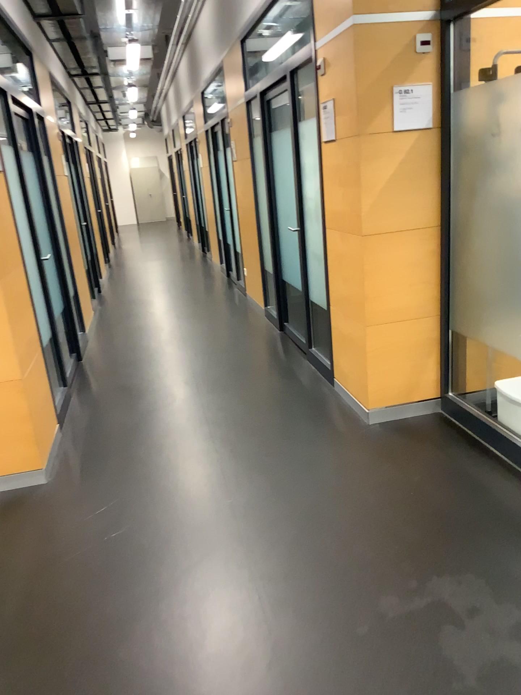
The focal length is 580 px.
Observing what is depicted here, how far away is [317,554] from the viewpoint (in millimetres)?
2254

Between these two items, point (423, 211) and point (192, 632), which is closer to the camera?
point (192, 632)

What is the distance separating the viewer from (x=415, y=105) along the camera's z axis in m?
2.89

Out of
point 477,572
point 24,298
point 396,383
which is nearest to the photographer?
point 477,572

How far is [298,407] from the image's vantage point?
12.0ft

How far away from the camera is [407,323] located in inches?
127

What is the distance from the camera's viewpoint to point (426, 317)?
10.7ft

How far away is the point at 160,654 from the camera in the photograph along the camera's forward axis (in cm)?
184

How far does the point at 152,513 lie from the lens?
264 centimetres

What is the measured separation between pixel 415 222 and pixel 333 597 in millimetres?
1935

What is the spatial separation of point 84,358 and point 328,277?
2.62 metres

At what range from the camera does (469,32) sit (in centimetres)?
289

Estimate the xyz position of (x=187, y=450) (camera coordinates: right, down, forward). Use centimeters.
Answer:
(-40, 62, 320)

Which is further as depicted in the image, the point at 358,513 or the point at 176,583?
the point at 358,513

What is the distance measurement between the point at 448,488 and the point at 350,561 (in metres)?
0.69

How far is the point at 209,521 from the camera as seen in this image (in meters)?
2.53

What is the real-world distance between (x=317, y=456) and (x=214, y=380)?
1.39m

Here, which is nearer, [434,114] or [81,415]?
[434,114]

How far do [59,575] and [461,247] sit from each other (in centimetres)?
250

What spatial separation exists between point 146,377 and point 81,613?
2.45 meters

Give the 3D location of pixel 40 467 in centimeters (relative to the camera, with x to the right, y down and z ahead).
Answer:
(-116, 68, 306)

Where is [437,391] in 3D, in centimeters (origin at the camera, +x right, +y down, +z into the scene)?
(105, 30, 341)

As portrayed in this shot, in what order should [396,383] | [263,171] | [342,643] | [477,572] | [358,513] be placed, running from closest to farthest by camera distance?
[342,643]
[477,572]
[358,513]
[396,383]
[263,171]
